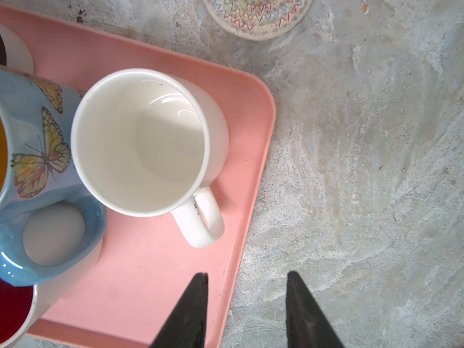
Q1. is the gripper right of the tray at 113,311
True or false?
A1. True

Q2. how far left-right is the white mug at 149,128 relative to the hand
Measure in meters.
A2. 0.08 to the left

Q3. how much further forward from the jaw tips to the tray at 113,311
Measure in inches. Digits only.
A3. 3

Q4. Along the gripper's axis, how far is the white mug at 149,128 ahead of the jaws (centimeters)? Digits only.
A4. 15

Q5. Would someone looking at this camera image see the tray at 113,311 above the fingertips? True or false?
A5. False

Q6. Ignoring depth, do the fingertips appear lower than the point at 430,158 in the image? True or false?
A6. True

